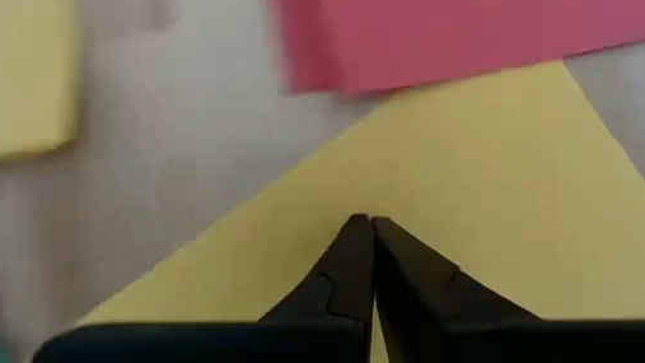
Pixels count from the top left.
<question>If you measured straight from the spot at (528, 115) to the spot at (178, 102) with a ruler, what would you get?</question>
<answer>9.1 centimeters</answer>
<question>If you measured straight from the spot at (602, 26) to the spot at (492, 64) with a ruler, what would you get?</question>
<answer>3.4 centimeters</answer>
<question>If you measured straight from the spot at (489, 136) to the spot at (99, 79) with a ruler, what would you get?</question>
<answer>9.8 centimeters</answer>
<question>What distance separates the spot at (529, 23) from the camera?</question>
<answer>10.7 centimeters</answer>
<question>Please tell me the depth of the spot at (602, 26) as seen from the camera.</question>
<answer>10.9 centimeters</answer>
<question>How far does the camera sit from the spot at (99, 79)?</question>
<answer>9.6 centimeters</answer>
